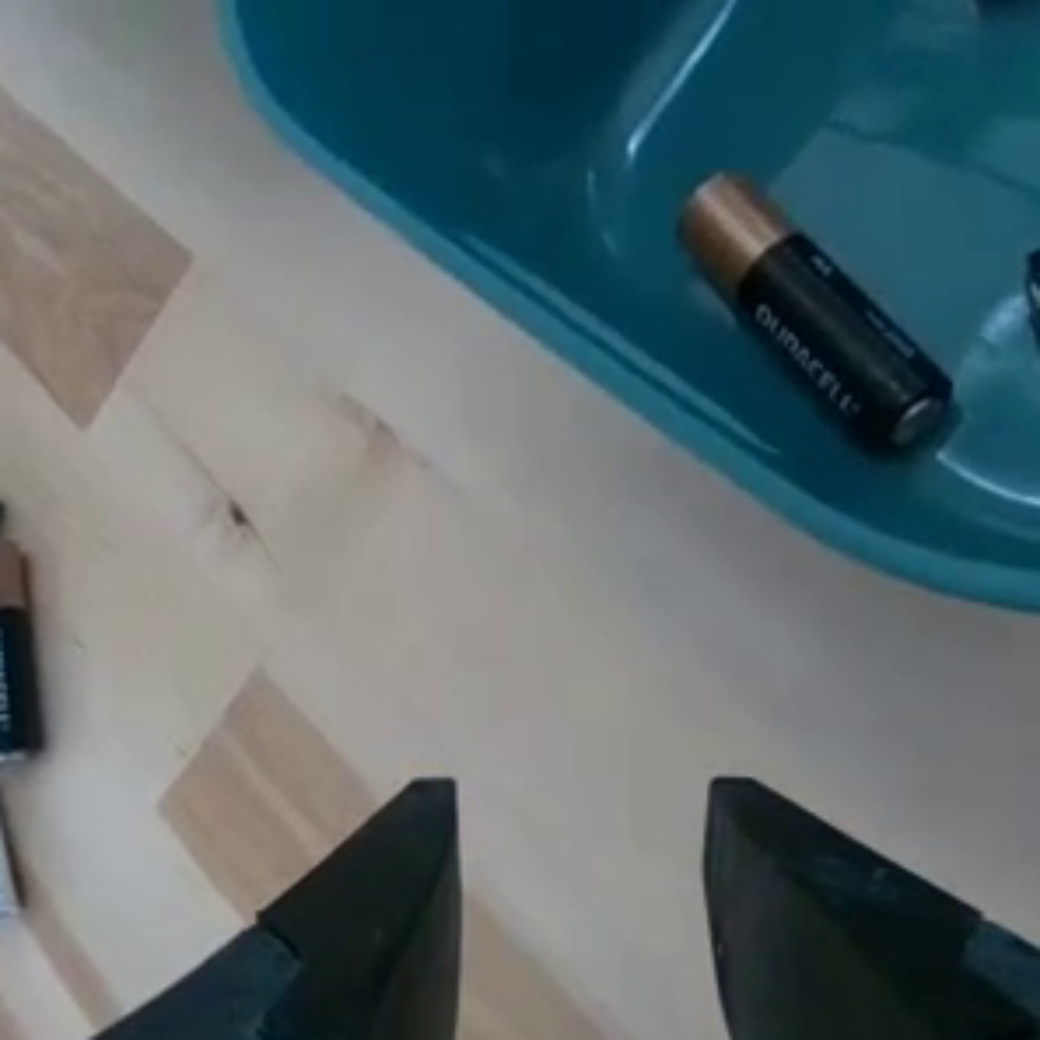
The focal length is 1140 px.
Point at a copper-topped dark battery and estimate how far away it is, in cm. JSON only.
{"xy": [877, 383], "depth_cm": 15.7}
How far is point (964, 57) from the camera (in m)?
0.168
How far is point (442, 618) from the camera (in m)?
0.204
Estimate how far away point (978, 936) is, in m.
0.073
